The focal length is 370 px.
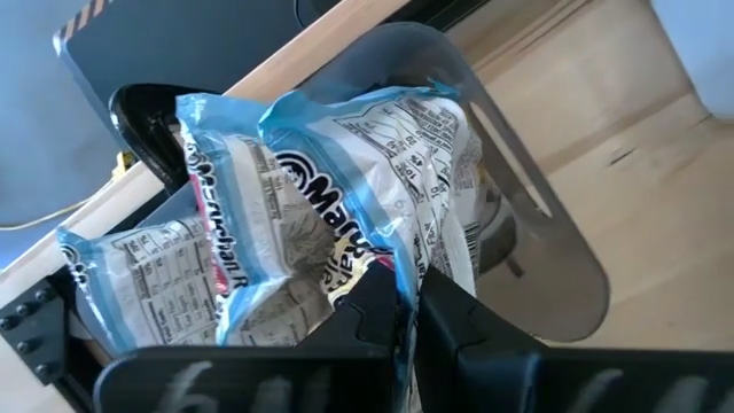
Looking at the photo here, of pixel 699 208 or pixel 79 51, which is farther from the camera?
pixel 79 51

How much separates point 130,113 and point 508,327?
208 mm

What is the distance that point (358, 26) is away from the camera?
0.19 metres

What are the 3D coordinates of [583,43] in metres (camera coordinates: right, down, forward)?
(0.109, -0.085, 0.187)

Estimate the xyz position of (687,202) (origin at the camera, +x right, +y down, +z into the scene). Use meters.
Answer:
(0.171, -0.004, 0.197)

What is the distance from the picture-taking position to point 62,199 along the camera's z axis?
1299 mm

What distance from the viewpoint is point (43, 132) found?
125.3 cm

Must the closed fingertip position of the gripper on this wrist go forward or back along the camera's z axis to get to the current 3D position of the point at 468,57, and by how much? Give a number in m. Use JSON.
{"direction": "forward", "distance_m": 0.086}

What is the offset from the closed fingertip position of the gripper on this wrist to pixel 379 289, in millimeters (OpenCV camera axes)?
(-8, -2, -28)

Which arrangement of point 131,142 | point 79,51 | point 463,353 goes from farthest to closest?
point 79,51 > point 131,142 > point 463,353

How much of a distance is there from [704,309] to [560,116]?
0.454 feet

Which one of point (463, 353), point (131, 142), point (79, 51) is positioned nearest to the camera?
point (463, 353)

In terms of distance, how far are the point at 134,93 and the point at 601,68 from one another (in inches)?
9.72

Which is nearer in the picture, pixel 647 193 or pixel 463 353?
pixel 463 353

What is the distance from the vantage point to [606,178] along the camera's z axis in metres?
0.20

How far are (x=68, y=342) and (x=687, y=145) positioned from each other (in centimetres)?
39.5

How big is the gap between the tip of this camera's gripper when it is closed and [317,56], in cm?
13.7

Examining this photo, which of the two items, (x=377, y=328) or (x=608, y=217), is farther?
(x=608, y=217)

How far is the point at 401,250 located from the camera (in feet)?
0.29

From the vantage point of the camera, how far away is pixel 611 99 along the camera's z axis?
0.19 m

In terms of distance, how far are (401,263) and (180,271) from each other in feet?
0.30

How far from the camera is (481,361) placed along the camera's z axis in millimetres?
53

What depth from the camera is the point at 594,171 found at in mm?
200

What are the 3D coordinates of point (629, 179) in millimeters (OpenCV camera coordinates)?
(140, -16, 198)

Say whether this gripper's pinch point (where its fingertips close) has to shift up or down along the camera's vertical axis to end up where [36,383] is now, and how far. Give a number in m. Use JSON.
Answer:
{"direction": "down", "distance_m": 0.108}

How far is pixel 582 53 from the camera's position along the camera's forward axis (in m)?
0.19
